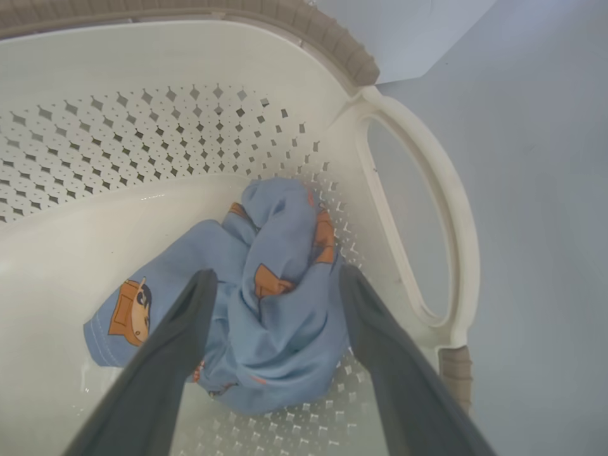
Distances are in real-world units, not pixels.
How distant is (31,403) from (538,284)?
15.75 inches

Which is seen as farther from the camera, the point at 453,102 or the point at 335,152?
the point at 453,102

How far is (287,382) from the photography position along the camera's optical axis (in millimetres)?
125

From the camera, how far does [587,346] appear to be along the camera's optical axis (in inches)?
10.18

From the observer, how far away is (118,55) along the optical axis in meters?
0.12

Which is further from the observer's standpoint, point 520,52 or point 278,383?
point 520,52

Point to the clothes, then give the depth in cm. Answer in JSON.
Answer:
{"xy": [267, 329], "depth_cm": 12.3}

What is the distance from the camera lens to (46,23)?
100mm

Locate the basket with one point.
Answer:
(135, 145)

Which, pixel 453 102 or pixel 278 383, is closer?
pixel 278 383

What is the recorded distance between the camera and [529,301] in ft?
0.85

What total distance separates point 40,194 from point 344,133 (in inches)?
7.42

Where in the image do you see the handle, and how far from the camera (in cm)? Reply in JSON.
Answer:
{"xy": [451, 209], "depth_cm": 9.3}

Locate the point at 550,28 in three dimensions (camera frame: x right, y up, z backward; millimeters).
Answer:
(270, 219, -332)

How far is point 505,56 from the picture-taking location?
1.025ft

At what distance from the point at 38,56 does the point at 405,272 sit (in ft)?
0.55

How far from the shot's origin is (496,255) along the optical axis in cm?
26.5

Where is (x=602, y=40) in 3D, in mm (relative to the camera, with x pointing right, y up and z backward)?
(339, 213, -341)

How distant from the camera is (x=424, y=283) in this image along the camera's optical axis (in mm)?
252

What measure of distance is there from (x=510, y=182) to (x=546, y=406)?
0.18 m
